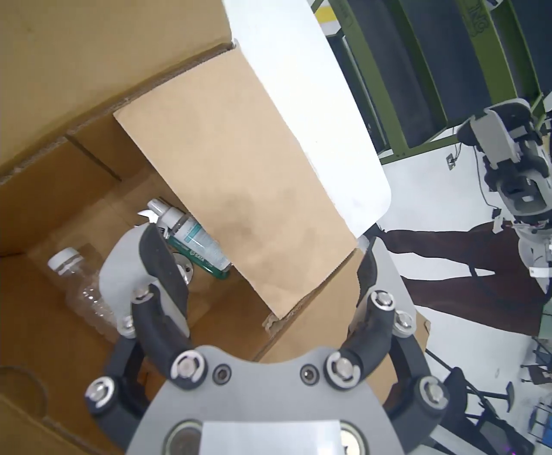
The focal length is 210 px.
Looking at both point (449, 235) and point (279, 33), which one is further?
point (449, 235)

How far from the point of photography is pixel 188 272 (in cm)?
29.6

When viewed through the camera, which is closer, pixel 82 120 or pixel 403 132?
pixel 82 120

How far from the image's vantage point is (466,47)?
2.365 feet

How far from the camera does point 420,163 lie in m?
1.546

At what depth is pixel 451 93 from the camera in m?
0.817

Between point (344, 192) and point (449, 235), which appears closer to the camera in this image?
point (344, 192)

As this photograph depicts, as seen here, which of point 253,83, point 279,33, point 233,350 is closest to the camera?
point 253,83

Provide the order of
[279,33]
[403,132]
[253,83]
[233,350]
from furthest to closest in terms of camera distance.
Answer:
[403,132] > [279,33] > [233,350] > [253,83]

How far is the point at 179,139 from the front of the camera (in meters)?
0.156

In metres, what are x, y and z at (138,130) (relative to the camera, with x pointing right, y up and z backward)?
(-0.095, 0.072, -0.145)

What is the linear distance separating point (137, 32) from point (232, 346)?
27.7cm

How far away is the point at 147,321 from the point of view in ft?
0.215

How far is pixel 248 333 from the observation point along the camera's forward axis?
8.70 inches

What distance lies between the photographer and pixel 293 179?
198 mm

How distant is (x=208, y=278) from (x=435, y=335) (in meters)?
2.191

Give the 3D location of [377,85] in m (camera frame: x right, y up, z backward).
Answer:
(0.387, 0.511, -0.698)

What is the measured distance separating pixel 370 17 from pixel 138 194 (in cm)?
104.7

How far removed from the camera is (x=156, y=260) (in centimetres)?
8.9

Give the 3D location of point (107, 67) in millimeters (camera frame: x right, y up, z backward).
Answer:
(-106, 107, -125)

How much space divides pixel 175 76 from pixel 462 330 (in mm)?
2743

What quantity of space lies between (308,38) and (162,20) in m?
0.378

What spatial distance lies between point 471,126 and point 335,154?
25.1 cm
